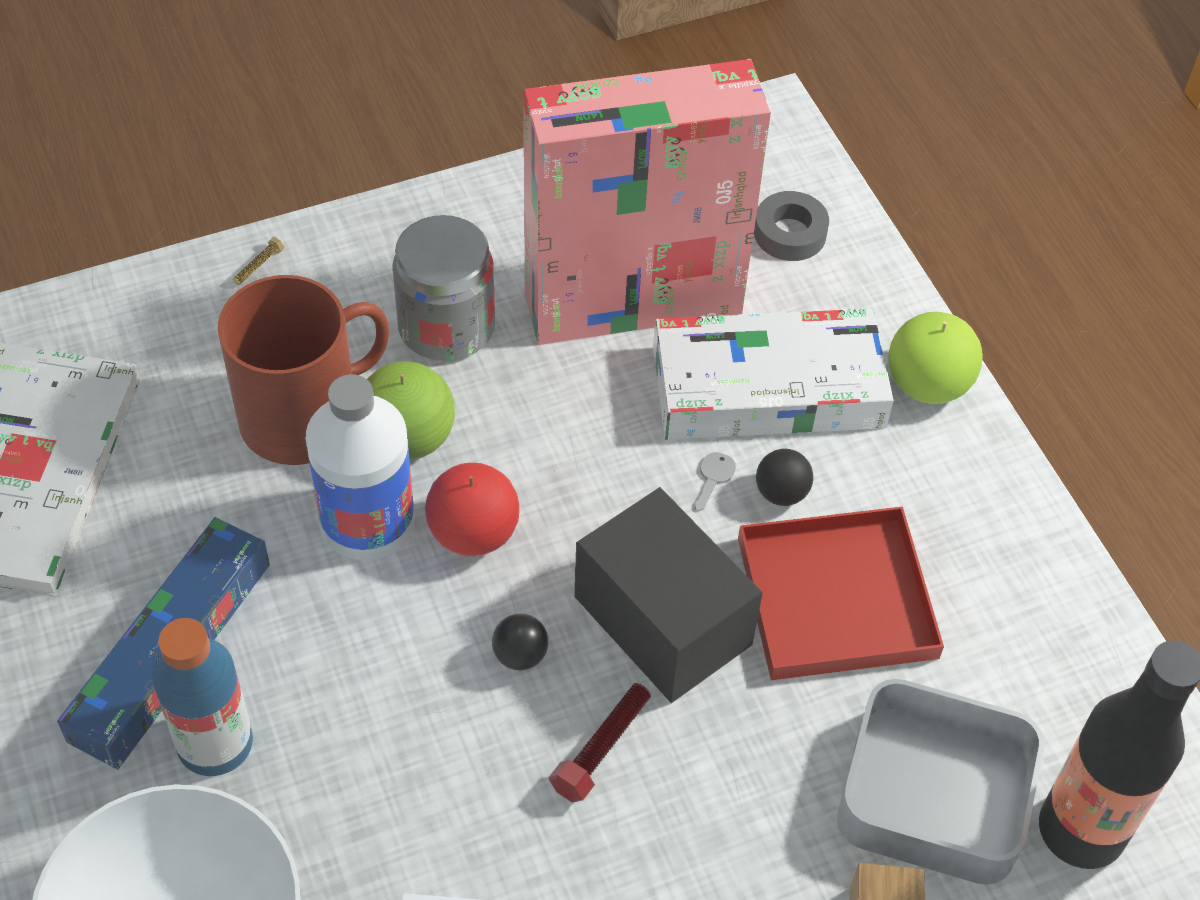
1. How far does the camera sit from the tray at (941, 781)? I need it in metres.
1.30
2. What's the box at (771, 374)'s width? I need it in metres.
0.10
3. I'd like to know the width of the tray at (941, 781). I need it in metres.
0.13
